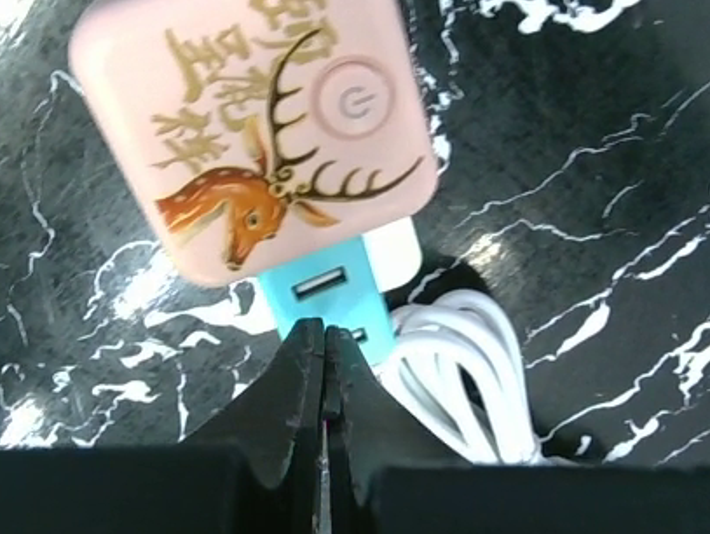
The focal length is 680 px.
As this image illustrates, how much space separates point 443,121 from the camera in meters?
0.220

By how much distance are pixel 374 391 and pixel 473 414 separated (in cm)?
14.6

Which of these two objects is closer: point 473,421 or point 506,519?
point 506,519

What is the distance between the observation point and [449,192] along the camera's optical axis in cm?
23.3

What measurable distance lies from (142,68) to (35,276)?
0.142m

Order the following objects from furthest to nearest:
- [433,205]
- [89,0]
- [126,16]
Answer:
[433,205], [89,0], [126,16]

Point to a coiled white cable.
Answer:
[473,379]

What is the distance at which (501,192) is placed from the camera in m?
0.236

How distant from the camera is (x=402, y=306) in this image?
25.3 centimetres

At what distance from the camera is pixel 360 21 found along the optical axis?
0.115 metres

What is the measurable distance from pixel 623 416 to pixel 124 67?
26.4 centimetres

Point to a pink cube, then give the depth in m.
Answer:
(250, 89), 0.115 m

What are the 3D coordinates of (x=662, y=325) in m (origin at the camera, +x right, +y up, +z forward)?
(0.124, -0.023, 0.277)

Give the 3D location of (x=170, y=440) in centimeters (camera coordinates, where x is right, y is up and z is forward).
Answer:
(-2.2, -2.1, 8.2)

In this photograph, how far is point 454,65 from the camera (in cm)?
21.2

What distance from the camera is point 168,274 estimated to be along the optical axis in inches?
9.19

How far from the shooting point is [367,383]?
4.25 inches

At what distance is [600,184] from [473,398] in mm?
89

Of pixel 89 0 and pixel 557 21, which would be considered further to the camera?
pixel 557 21
